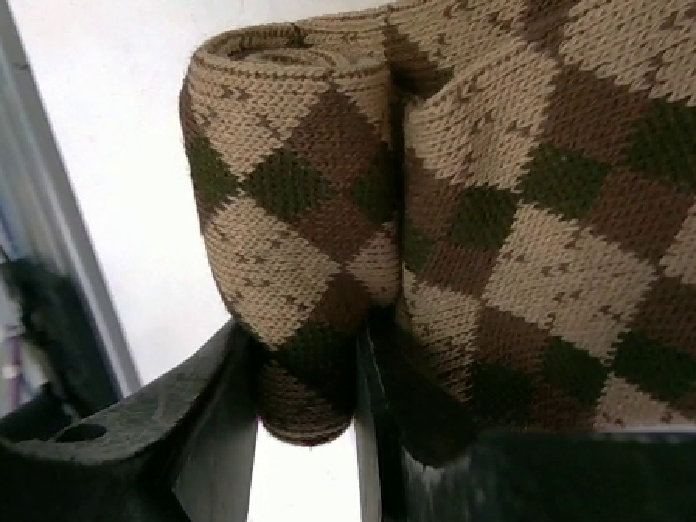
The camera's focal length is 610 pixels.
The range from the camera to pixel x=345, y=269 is 4.5 inches.
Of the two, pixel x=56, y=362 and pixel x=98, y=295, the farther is pixel x=56, y=362.
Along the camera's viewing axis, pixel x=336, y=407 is 5.1 inches out.
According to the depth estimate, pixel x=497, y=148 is 3.8 inches from the camera.
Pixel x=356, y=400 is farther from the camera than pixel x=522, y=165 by 1.3 inches.
